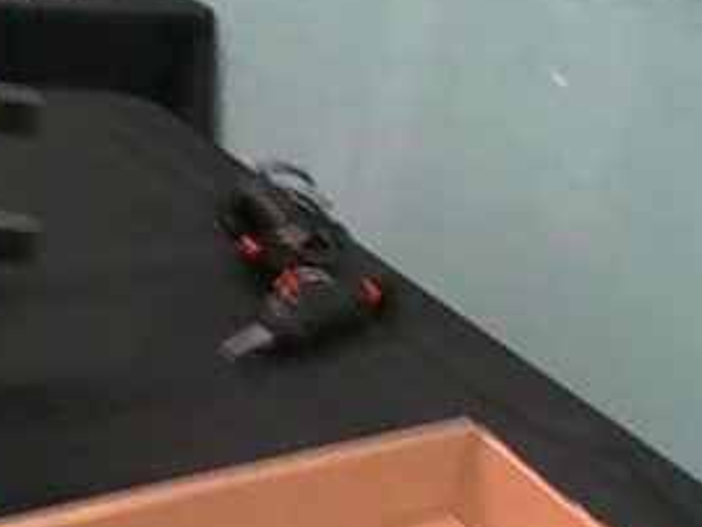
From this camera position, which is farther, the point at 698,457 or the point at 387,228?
the point at 387,228

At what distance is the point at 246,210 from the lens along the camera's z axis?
56.8cm

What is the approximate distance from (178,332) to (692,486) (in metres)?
0.249

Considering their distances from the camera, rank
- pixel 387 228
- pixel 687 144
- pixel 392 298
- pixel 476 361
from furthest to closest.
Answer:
pixel 387 228 → pixel 687 144 → pixel 392 298 → pixel 476 361

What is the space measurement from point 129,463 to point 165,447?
0.020 m

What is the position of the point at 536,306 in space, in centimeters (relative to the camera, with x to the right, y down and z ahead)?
(16.3, 4.0, 93.7)

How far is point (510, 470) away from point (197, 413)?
141mm

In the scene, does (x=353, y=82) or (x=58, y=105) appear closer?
(x=58, y=105)

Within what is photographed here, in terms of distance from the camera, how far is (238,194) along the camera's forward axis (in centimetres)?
57.2

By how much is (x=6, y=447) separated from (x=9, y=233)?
0.302ft

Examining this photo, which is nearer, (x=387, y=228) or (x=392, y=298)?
(x=392, y=298)

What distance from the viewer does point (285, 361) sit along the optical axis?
0.499 metres

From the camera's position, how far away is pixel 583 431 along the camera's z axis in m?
0.486

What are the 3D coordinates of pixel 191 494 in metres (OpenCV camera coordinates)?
(-0.051, 0.075, 0.324)

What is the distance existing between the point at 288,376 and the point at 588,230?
0.462m

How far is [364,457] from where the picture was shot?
1.195 feet

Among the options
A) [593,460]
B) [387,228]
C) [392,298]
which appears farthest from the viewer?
[387,228]

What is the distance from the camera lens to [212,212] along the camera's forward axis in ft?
2.161

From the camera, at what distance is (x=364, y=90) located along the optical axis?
112.1 cm

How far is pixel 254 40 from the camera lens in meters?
1.299

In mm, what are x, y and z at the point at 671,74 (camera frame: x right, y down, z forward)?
(236, -138, 803)

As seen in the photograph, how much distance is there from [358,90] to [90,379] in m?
0.730

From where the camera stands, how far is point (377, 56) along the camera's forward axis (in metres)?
1.099
